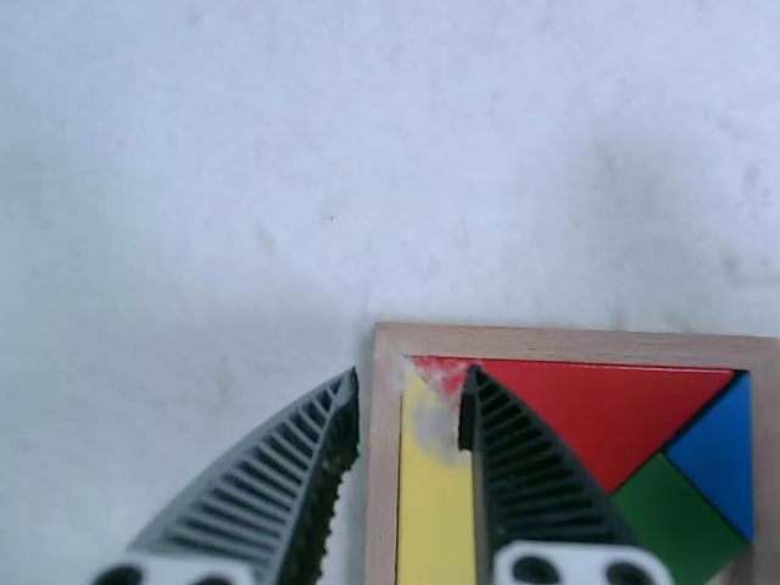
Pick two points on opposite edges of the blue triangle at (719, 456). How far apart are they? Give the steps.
Actual size ≈ 2.3 cm
Edges: (669, 458), (751, 456)
Apparent size = √((751 − 669)² + (458 − 456)²) = 82 px
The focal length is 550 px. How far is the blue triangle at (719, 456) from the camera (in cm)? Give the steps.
Depth = focal length × actual size ÷ apparent size = 550 × 2.3 ÷ 82 = 15.4 cm
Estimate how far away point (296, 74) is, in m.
0.18
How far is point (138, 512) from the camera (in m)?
0.17
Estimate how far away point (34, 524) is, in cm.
17.1
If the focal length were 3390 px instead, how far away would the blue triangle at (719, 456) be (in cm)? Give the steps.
Depth = focal length × actual size ÷ apparent size = 3390 × 2.3 ÷ 82 = 95.1 cm
